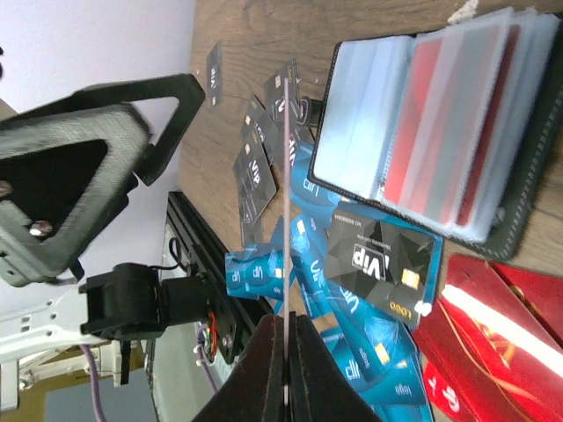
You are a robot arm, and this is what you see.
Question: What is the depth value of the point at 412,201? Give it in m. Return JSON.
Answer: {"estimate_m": 0.179}

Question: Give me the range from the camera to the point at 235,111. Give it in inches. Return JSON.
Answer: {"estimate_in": 16.4}

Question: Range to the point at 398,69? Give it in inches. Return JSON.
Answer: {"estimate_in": 7.7}

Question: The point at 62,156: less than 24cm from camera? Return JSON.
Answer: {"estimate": true}

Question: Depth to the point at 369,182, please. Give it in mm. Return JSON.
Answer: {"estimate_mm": 215}

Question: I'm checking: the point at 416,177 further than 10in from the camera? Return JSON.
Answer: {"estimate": false}

